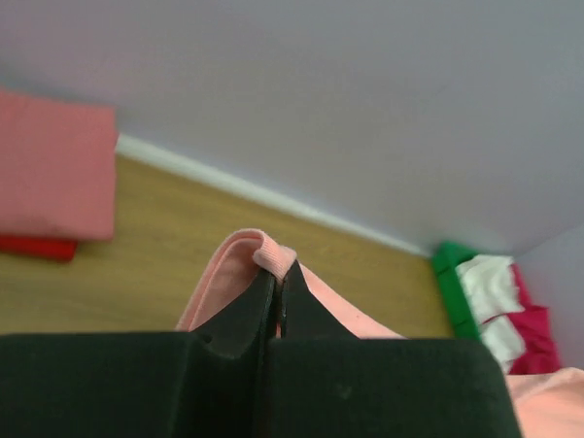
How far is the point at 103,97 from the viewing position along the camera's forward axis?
1.830 feet

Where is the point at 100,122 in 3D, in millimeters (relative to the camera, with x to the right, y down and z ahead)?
(-267, -134, 531)

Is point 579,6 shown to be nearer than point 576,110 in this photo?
Yes

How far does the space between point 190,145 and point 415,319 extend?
53.4 centimetres

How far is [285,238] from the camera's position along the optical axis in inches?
26.73

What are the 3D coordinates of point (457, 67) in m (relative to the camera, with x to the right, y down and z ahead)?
(0.236, -0.217, 0.537)

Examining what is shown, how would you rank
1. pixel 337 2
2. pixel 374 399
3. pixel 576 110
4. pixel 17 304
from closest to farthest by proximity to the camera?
pixel 374 399, pixel 17 304, pixel 337 2, pixel 576 110

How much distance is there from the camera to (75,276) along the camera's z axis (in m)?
0.456

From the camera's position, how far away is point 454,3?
47.0 cm

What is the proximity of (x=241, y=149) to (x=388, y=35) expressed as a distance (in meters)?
0.285

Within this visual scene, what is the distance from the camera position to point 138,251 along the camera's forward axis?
518 millimetres

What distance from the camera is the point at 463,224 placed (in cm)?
83.1

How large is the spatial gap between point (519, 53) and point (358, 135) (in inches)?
9.93

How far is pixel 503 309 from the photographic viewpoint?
0.840m

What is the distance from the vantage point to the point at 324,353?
3.3 centimetres

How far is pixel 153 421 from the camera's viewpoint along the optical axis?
0.030 metres

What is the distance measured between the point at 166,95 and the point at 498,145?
554 mm

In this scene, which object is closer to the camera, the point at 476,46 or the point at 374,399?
the point at 374,399

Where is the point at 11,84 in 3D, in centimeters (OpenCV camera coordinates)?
(-39.5, -19.0, 53.6)

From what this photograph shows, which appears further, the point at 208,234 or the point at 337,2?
the point at 208,234

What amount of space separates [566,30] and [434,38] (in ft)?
0.577

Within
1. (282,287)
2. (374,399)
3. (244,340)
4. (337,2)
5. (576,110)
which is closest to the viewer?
(374,399)

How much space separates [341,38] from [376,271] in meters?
0.446
